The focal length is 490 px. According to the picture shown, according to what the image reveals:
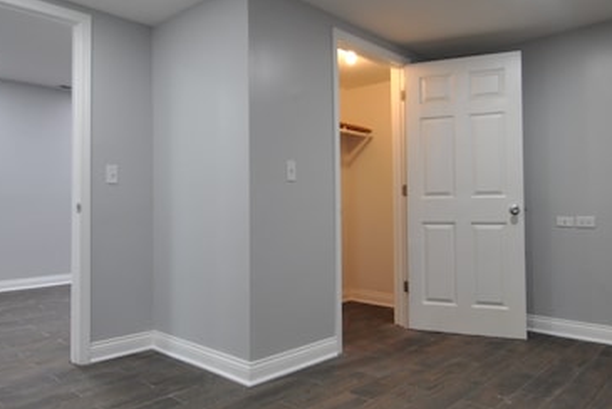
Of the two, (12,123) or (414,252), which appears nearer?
(414,252)

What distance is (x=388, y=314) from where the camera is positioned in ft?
14.9

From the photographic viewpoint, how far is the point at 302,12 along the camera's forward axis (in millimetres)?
3096

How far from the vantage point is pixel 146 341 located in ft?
11.3

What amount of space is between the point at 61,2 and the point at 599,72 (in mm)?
3685

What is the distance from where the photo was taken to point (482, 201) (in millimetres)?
3721

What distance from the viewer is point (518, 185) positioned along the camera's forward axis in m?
3.61

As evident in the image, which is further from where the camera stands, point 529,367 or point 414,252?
point 414,252

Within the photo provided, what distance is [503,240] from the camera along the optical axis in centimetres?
365

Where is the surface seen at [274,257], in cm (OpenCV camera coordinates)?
(-19, 31, 290)

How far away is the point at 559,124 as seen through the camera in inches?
146

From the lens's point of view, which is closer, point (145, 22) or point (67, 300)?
point (145, 22)

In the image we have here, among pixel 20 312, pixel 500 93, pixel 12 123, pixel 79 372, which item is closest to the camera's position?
pixel 79 372

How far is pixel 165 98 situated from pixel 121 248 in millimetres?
1063

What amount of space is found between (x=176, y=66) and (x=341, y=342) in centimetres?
215

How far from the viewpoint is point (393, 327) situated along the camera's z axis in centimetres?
402

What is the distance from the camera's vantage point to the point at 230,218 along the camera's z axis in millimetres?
2869

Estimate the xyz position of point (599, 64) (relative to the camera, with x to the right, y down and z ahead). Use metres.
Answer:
(2.12, -1.01, 3.52)

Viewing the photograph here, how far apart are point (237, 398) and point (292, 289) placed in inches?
27.9

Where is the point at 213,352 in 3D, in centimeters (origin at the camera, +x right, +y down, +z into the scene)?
(-55, 89, 298)

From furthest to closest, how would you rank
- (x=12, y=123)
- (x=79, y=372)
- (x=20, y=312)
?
(x=12, y=123) > (x=20, y=312) > (x=79, y=372)

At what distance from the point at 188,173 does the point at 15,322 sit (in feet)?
7.52

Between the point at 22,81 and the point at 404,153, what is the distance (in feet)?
14.7
